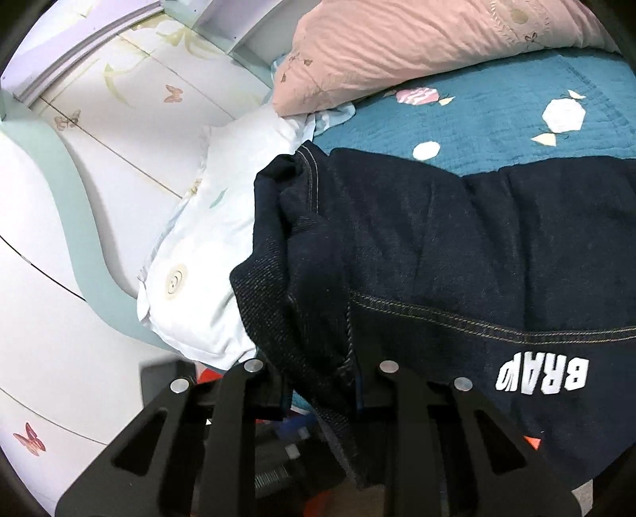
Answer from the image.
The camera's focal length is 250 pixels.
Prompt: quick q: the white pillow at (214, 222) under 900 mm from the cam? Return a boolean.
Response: True

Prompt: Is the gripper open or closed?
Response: Open

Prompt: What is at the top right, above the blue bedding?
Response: A pink pillow

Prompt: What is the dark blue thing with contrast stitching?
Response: A denim garment

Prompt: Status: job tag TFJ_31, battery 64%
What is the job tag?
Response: The job tag is TFJ_31.

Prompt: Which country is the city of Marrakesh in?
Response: Morocco

